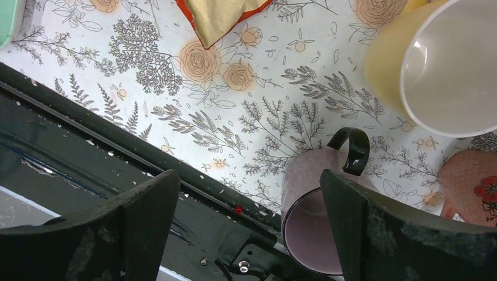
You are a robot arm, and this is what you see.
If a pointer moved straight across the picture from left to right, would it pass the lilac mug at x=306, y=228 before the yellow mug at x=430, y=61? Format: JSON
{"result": "yes"}
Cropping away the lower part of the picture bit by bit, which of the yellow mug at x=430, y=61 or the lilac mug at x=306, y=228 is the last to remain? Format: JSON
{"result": "the yellow mug"}
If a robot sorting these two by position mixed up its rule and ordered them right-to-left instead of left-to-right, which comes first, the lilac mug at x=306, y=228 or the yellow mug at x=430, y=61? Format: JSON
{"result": "the yellow mug"}
